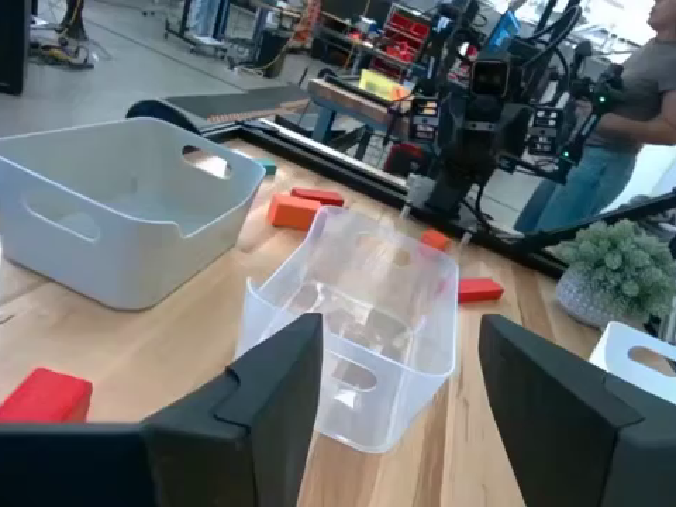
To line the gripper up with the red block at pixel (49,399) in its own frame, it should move 17 cm to the left and 9 cm down.
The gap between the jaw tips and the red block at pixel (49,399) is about 21 cm.
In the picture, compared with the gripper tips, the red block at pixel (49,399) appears lower.
